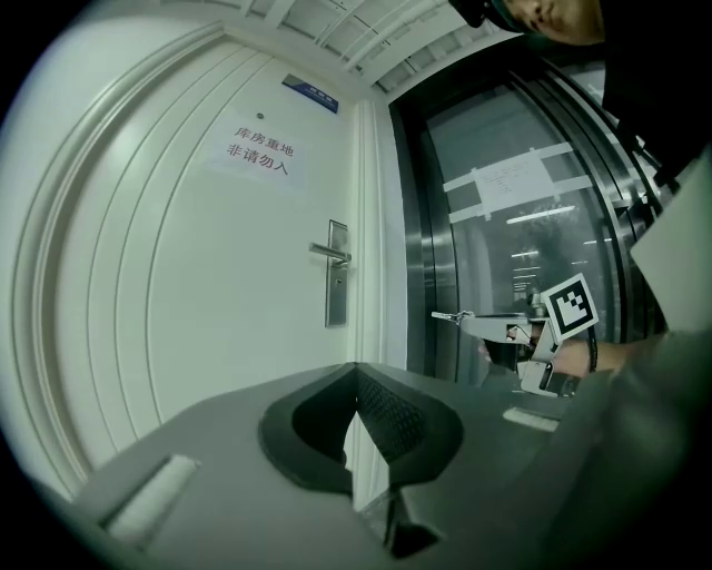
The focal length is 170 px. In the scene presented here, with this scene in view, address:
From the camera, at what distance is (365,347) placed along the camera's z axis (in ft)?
1.675

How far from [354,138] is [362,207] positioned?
15.65 inches

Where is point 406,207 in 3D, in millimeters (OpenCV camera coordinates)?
(238, -368, 765)

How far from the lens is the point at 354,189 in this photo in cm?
58.6

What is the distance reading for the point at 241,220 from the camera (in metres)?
0.346

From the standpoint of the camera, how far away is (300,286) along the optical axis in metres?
0.436

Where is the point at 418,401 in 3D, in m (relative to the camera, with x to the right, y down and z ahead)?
(0.027, 0.052, 0.062)

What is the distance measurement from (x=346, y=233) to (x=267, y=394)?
532 millimetres

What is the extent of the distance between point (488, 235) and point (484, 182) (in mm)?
270

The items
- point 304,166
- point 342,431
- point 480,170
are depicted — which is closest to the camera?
point 342,431

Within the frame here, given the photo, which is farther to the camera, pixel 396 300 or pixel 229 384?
pixel 396 300

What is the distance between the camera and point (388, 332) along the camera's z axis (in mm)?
599

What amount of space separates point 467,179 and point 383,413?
0.975m

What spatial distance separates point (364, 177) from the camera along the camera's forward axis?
60.1 cm

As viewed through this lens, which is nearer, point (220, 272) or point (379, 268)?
point (220, 272)

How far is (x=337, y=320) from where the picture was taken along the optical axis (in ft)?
1.615

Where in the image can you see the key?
[450,317]

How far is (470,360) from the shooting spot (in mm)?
601
